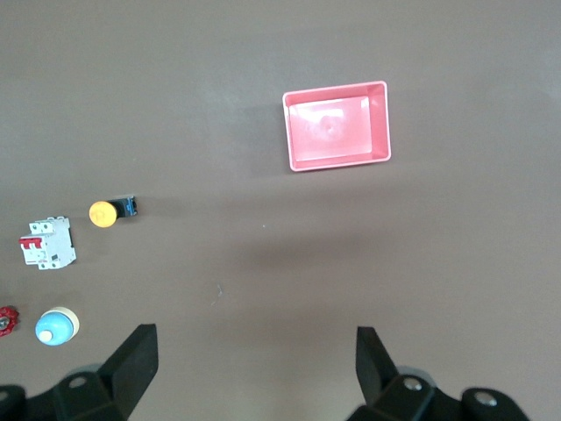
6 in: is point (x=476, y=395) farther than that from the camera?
no

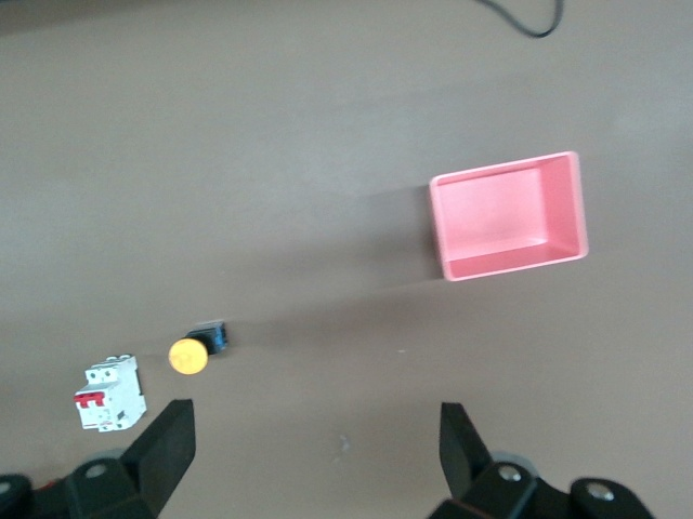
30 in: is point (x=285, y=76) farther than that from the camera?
no

